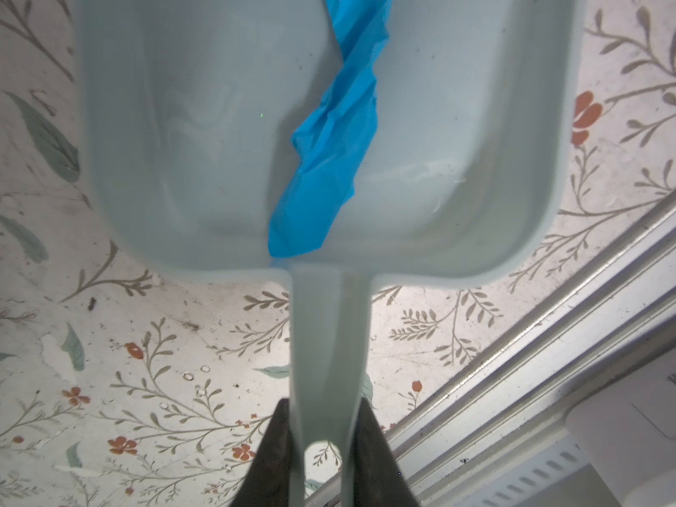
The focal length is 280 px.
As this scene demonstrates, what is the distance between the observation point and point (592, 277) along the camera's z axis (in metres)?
0.14

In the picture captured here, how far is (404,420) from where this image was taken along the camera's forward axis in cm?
18.1

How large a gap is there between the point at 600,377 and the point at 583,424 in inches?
1.04

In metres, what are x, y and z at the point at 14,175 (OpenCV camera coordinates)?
(-0.128, -0.029, 0.105)

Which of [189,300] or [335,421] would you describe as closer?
[335,421]

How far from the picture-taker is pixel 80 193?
110 mm

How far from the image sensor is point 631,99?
11.0cm

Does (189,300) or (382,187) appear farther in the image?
(189,300)

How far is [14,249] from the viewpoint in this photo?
0.385 feet

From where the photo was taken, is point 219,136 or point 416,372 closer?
point 219,136

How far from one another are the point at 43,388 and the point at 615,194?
30.1cm

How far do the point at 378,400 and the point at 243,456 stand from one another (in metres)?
0.10

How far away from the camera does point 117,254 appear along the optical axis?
4.79 inches

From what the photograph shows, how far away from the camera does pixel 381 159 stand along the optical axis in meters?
0.10

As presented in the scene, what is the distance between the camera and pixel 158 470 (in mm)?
190

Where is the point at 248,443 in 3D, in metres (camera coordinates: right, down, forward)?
(-0.058, 0.115, 0.182)

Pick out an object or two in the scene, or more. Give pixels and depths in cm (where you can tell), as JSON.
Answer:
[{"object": "table", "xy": [72, 351], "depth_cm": 14.3}, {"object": "crumpled blue scrap", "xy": [331, 145]}, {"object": "pale blue dustpan", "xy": [203, 131], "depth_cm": 9.3}]

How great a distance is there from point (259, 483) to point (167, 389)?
5.04 inches
